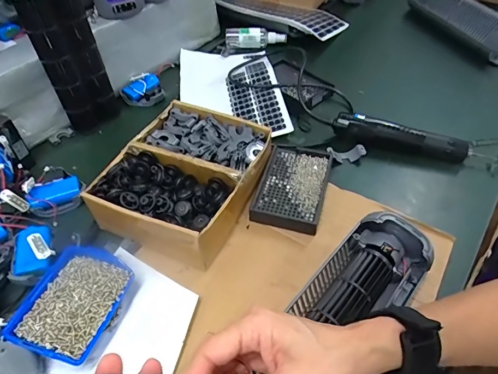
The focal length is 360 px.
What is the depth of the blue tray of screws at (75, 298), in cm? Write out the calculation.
Edge pixels: (103, 249), (38, 353)
Actual size ~ 13.0 cm
Size in the image = sqrt((103 - 38)**2 + (353 - 249)**2) = 123 px
Distance = focal length * actual size / size in the image = 360 * 13.0 / 123 = 38.0 cm
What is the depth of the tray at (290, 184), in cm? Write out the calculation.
Edge pixels: (299, 147), (281, 228)
Actual size ~ 11.6 cm
Size in the image = sqrt((299 - 281)**2 + (228 - 147)**2) = 83 px
Distance = focal length * actual size / size in the image = 360 * 11.6 / 83 = 50.3 cm
